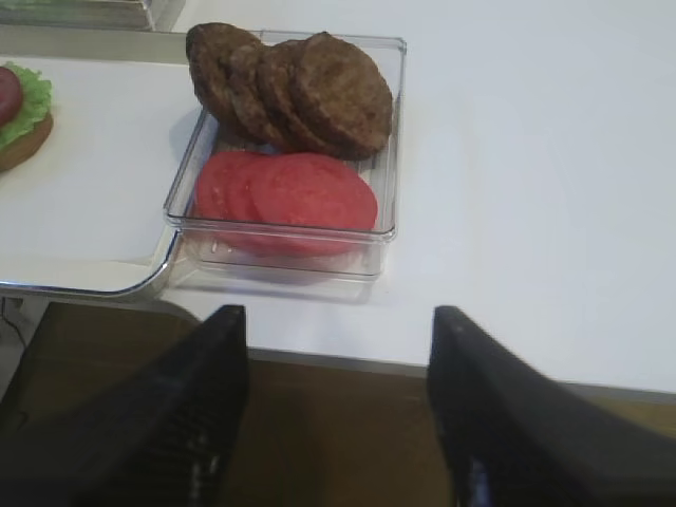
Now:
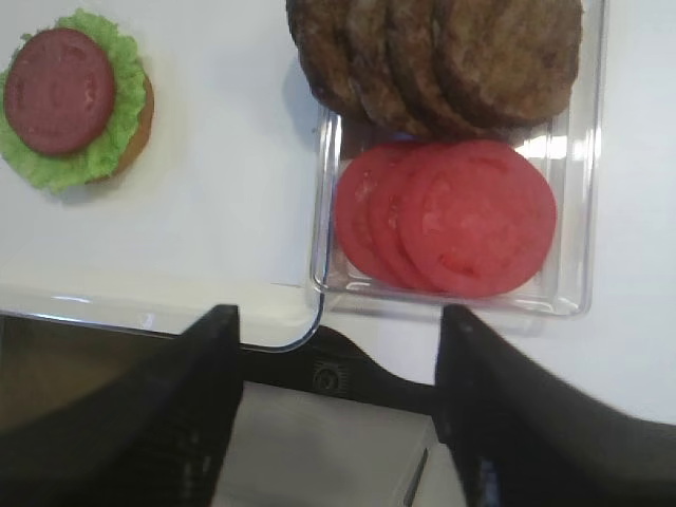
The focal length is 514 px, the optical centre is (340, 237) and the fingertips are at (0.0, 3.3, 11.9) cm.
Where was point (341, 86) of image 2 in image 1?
[218, 89]
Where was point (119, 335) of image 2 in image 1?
out of view
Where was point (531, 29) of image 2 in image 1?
[357, 93]
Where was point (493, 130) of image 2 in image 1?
[331, 145]
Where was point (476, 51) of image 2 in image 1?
[318, 82]
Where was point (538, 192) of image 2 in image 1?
[363, 192]
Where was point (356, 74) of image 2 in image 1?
[231, 85]
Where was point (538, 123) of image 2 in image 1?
[363, 153]
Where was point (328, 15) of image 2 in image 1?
[216, 49]
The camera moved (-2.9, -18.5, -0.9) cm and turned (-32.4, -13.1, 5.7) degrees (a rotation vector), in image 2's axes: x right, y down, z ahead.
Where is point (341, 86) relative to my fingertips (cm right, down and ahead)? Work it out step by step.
Match in image 1: (218, 89)
Lens distortion: small
With the camera's turn undone = (218, 89) rotated by (32.4, 13.1, -5.7) degrees = (278, -311)
Parallax in y = -311 - 86 = -397 px
Pixels from centre = -311 - 237 = -548 px
Depth = (focal length * move down - pixels from centre * move ahead) / parallax = (514 * (-18.5) - (-548) * (-0.9)) / (-397) = (-9509 - 493.2) / (-397) = -10002.2 / (-397) = 25.2 cm
Right of the camera = (x - centre x) * depth / focal length = (341 - 340) * 25.2 / 514 = 0.0 cm
Down from the camera = (y - centre y) * depth / focal length = (86 - 237) * 25.2 / 514 = -7.4 cm
From the fingertips = (right, down, depth) - fingertips = (0.0, -7.4, 25.2) - (0.0, 3.3, 11.9) = (0.0, -10.7, 13.3) cm
Between the fingers? no
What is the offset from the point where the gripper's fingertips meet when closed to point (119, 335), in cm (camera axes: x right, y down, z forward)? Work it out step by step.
Match in image 1: out of view, so can't triangulate
Depth: about 32.6 cm
Right of the camera: about -13.9 cm
Down from the camera: about 6.1 cm
From the fingertips = (right, down, depth) - fingertips = (-13.9, 6.1, 32.6) - (0.0, 3.3, 11.9) = (-13.9, 2.8, 20.7) cm
Between the fingers? no
